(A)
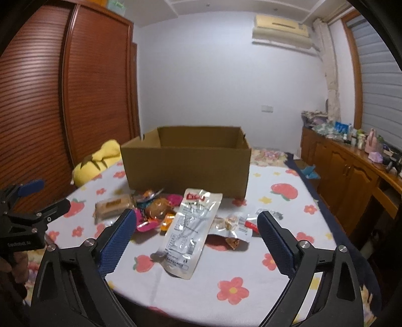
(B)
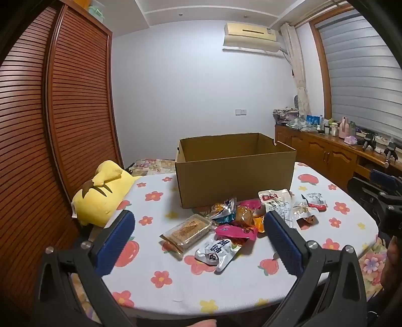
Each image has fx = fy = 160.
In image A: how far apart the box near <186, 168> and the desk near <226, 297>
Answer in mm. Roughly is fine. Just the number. 255
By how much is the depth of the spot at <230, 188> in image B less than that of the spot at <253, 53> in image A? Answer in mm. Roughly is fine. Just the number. 1228
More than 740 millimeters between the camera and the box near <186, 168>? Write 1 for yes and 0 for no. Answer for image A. 0
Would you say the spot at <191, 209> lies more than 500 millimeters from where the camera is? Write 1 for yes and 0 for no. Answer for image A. 0
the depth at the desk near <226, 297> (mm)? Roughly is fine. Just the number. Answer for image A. 152
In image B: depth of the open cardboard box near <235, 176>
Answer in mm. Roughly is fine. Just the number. 353
